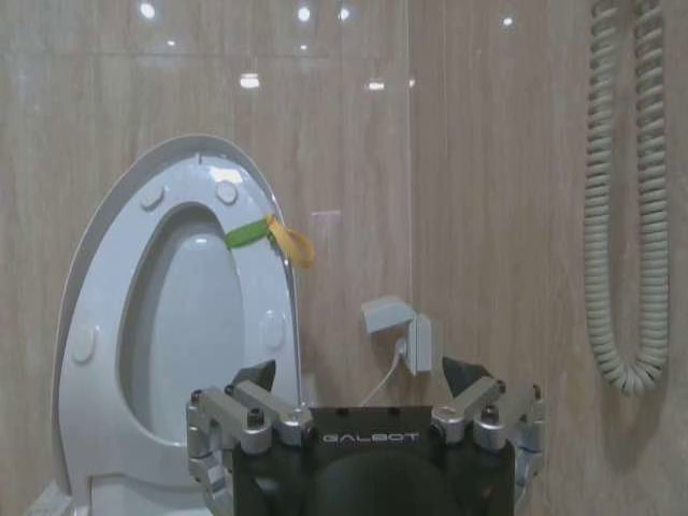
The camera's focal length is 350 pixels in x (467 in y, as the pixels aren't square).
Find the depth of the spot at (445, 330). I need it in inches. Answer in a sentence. The camera is separated from the spot at (445, 330) by 26.9 inches.
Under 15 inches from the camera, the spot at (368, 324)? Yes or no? no
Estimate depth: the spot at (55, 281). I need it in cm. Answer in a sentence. From the viewpoint of this photo, the spot at (55, 281) is 82.1 centimeters away.
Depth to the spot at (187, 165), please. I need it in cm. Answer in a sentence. From where the picture was taken, the spot at (187, 165) is about 64.5 centimeters away.
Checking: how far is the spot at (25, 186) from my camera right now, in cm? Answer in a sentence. In camera coordinates, the spot at (25, 186) has a depth of 81.9 centimeters.
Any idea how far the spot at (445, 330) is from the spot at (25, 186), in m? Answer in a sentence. A straight line from the spot at (445, 330) to the spot at (25, 186) would be 1.010 meters long.
